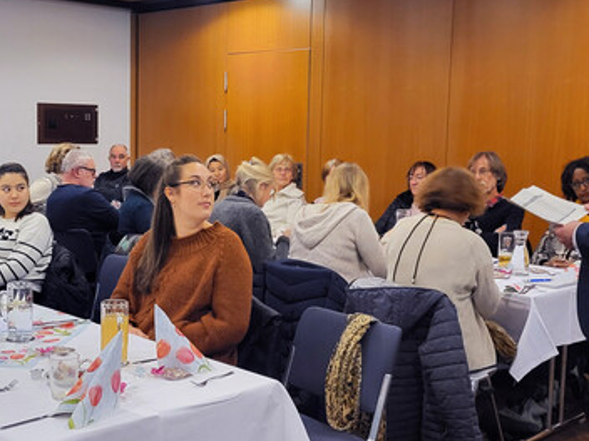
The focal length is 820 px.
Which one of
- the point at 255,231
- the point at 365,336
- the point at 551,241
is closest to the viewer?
the point at 365,336

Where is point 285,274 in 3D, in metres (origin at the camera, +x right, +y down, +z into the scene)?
(-0.04, 0.22, 3.42)

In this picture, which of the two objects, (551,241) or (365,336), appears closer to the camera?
(365,336)

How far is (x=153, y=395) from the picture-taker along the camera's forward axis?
6.77 ft

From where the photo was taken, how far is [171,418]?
1.96m

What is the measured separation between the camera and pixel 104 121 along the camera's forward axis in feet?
28.4

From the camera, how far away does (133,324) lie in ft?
10.2

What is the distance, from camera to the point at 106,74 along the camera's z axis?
8.61 m

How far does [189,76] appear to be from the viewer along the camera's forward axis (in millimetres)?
8471

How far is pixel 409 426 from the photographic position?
3.22 metres

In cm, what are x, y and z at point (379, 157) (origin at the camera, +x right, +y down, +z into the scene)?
(72, -54, 721)

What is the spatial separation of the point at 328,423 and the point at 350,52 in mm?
4993

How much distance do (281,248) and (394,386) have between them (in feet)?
7.84

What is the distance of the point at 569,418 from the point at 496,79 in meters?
2.92

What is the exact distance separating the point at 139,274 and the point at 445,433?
1300 mm

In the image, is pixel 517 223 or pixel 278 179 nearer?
pixel 517 223

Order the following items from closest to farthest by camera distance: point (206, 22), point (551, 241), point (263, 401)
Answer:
point (263, 401)
point (551, 241)
point (206, 22)

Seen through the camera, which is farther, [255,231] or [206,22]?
[206,22]

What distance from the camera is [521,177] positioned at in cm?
639

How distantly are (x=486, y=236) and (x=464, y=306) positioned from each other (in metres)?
1.72

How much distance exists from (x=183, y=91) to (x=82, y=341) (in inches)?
245

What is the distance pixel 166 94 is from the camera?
869 cm

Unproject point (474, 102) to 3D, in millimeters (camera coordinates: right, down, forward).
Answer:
(1391, -921, 6608)
